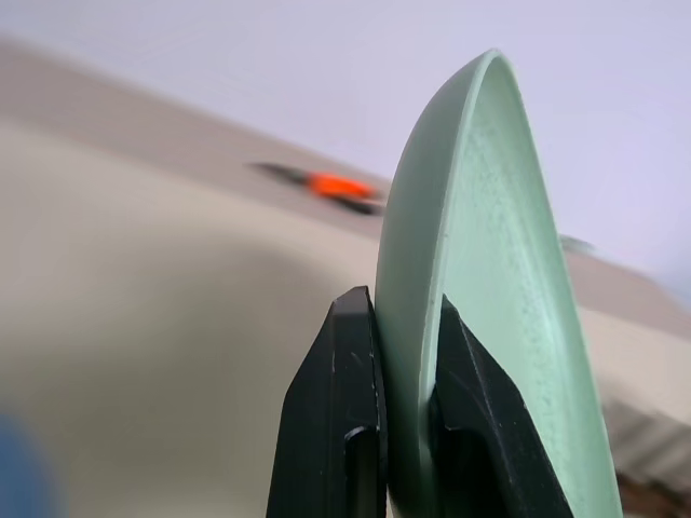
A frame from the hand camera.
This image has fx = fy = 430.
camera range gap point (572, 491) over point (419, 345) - 13.0 cm.
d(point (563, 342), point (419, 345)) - 19.3 cm.
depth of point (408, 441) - 6.3 cm.
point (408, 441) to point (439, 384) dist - 1.0 cm.
